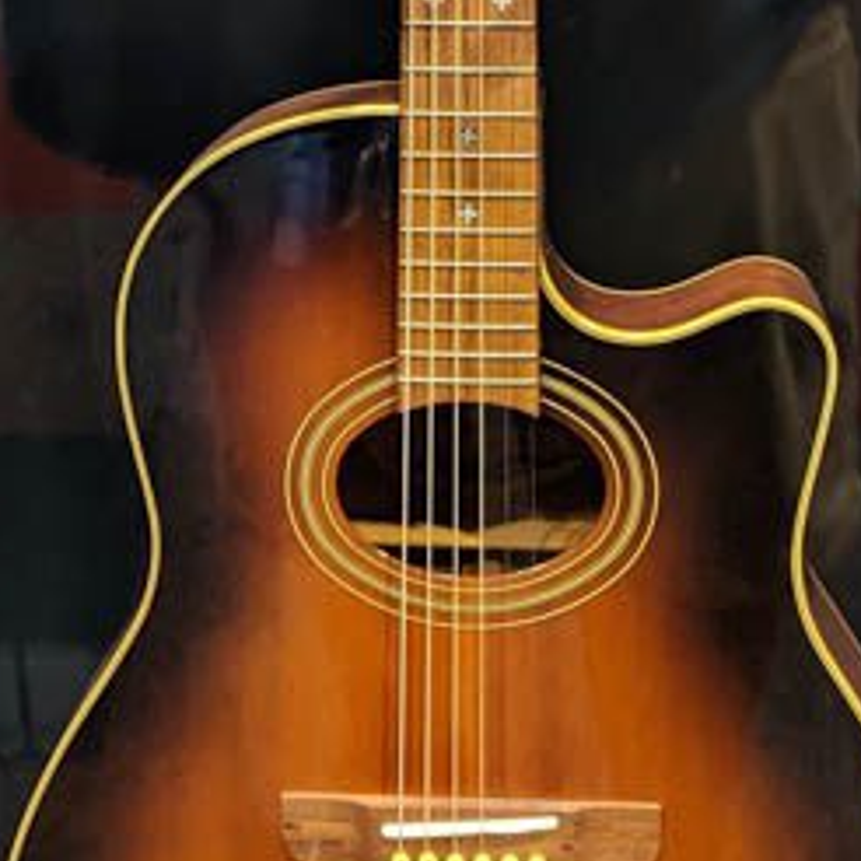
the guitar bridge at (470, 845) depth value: 1.23 m.
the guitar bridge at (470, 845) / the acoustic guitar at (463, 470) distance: 0.14 m.
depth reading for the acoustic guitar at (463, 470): 1.23 m.
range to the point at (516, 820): 1.23 m.
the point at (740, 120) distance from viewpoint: 1.36 m.
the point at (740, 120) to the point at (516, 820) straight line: 0.31 m.
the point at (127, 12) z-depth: 1.34 m.
